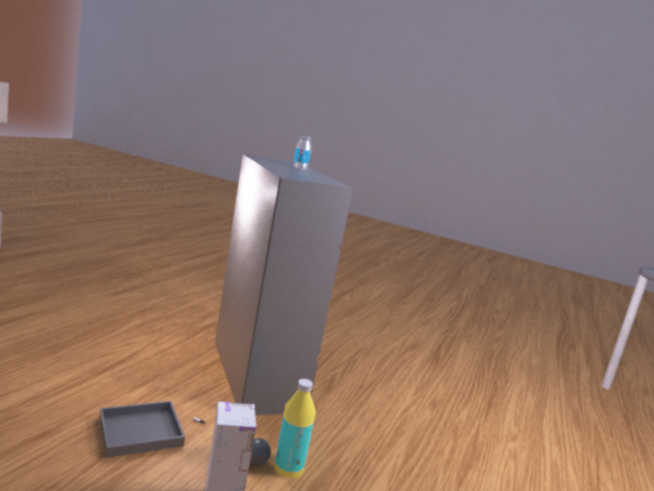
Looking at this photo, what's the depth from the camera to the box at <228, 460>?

around 93.5 cm

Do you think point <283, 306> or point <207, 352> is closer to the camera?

point <283, 306>

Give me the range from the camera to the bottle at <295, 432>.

around 108.4 cm

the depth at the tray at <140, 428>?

around 115.9 cm

